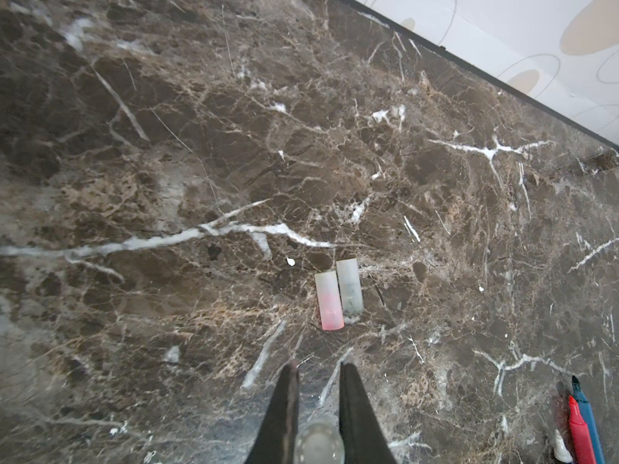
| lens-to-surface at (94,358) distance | 131 millimetres |
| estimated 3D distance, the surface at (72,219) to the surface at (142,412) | 99 millimetres |
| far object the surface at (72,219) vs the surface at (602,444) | The surface at (602,444) |
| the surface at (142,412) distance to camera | 135 millimetres |
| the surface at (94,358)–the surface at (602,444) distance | 545 millimetres |
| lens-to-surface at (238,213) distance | 169 millimetres |
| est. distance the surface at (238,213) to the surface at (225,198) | 12 millimetres |
